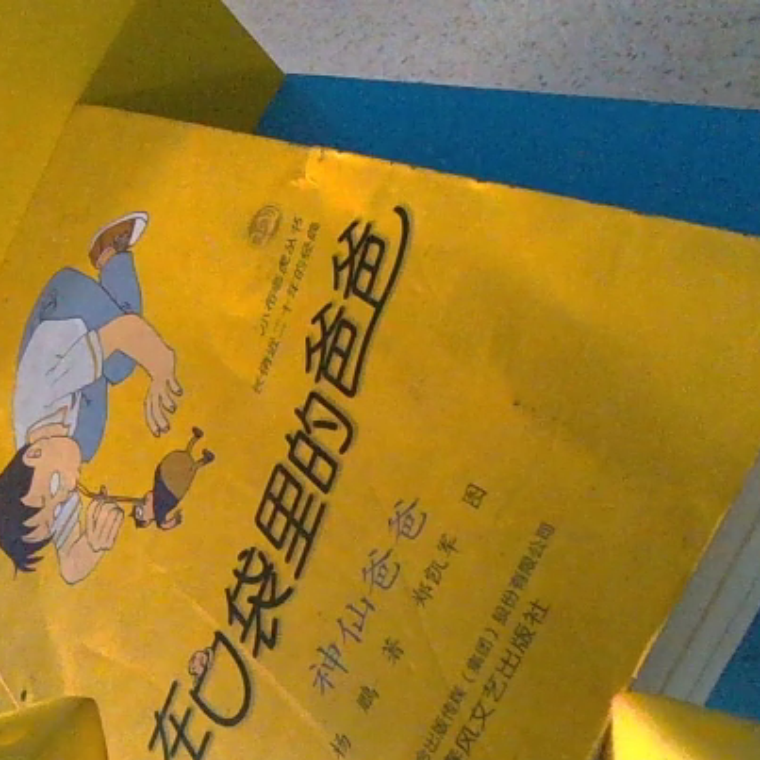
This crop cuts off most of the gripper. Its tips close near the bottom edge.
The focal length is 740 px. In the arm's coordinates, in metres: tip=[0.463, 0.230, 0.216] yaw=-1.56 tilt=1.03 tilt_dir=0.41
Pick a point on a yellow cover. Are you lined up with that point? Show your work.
Yellow cover: at (483, 406)
Going straight down, the gripper lands at: (407, 743)
Gap right in the image ≈ 0.019 m
Gap up in the image ≈ 0.047 m
Image right, in the arm's axes = (cos(yaw), sin(yaw)) = (cos(-1.56), sin(-1.56)) = (0.011, -1.000)
Image up, in the arm's axes = (-sin(yaw), cos(yaw)) = (1.000, 0.011)
Move = gap right * image right + gap up * image up = 0.019 * (0.011, -1.000) + 0.047 * (1.000, 0.011) = (0.047, -0.018) m
Goal = tip + move = (0.463, 0.230) + (0.047, -0.018) = (0.510, 0.212) m
Distance to move = sqrt(0.047^2 + (-0.018)^2) = 0.050 m
Lined up (within 0.02 m)? 0.050 >= 0.02, so no
